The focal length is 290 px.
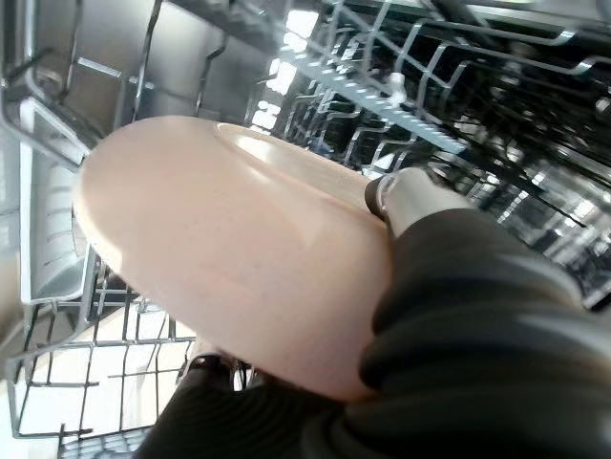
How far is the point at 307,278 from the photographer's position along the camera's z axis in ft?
0.244

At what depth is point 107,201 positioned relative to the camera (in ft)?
0.272

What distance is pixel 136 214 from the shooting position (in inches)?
3.24

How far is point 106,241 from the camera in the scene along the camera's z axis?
80 millimetres

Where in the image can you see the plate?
[221,249]

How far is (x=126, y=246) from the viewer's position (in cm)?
8.0

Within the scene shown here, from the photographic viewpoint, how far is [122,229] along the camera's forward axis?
0.266 ft

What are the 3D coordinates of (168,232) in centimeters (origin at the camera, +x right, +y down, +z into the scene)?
(-3.7, 0.0, 8.1)

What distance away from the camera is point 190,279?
0.078 metres

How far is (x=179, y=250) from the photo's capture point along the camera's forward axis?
79 millimetres

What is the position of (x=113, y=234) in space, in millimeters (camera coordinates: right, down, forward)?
(-52, 0, 81)
